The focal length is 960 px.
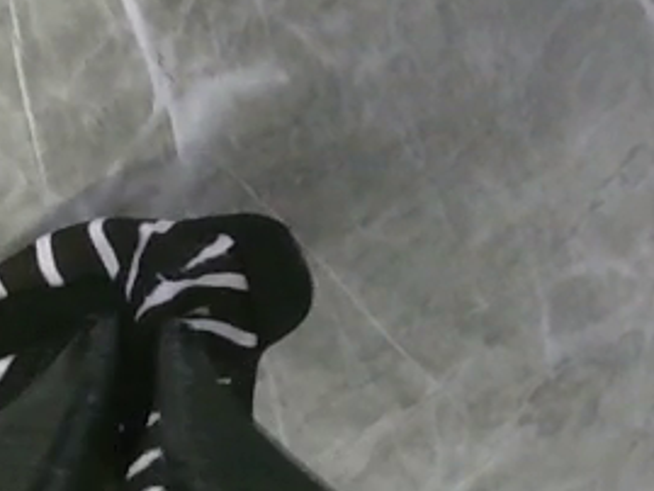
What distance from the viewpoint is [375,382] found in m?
0.189

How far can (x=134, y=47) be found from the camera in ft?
0.532

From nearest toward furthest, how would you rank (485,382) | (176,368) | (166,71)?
1. (176,368)
2. (166,71)
3. (485,382)

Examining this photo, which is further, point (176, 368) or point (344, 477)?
point (344, 477)

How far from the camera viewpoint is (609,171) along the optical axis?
0.186 m

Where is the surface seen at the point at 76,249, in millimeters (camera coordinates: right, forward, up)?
(-44, 166, -1)

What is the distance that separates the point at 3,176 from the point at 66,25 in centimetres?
2.9

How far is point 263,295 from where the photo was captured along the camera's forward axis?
6.78 inches

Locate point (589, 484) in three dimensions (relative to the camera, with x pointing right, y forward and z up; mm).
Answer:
(52, 205, -48)

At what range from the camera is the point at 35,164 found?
16.4 cm

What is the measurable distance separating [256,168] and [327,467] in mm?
62

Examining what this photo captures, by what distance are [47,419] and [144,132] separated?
0.078 metres

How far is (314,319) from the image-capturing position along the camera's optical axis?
0.183 metres

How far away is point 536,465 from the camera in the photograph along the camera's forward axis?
0.660 feet

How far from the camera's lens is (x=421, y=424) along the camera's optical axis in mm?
194

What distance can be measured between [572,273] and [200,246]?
0.238 ft

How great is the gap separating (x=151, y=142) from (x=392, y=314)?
0.185ft

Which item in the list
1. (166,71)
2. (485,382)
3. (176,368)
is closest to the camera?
(176,368)

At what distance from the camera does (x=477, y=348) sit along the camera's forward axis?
0.191m

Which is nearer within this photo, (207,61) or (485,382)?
(207,61)

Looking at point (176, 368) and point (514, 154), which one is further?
point (514, 154)

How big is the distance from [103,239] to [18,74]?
3.2cm

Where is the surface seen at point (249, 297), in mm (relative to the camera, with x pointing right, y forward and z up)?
(-14, 169, -9)
